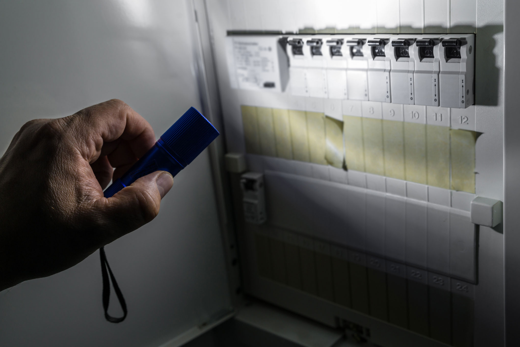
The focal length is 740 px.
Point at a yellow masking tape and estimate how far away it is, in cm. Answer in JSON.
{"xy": [438, 156], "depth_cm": 57.8}
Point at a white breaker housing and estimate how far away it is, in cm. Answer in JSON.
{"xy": [457, 70], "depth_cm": 53.6}
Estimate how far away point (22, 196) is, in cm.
47.8
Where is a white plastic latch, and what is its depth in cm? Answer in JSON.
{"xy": [253, 197], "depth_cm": 72.6}
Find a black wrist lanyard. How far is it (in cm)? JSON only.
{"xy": [108, 289], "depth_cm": 59.2}
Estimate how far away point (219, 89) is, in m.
0.726
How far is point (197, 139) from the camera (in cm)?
52.4
